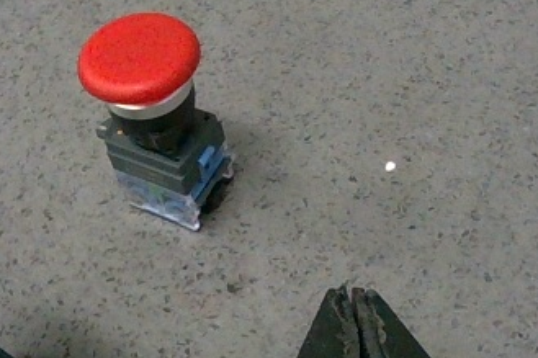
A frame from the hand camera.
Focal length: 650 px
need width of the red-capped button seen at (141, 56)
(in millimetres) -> Approx. 38 mm
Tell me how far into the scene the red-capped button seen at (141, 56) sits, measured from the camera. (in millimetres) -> Approx. 207 mm
